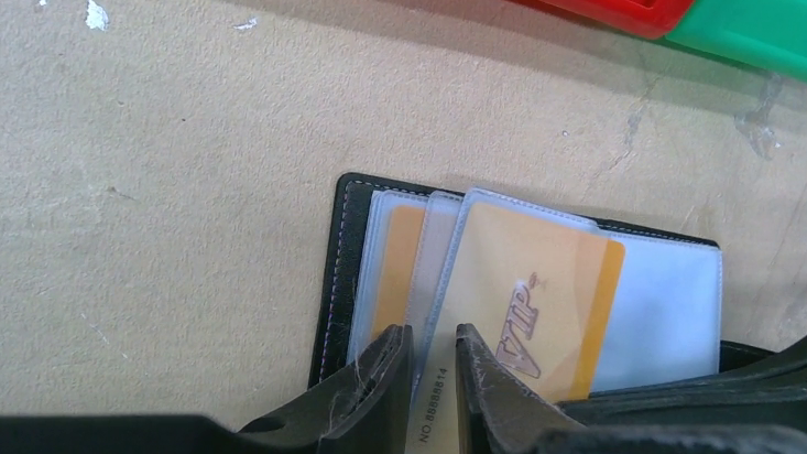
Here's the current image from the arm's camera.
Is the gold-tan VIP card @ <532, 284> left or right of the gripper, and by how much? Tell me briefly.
Maybe 0.032 m right.
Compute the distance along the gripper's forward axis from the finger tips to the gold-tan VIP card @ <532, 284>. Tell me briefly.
Approx. 0.013 m.
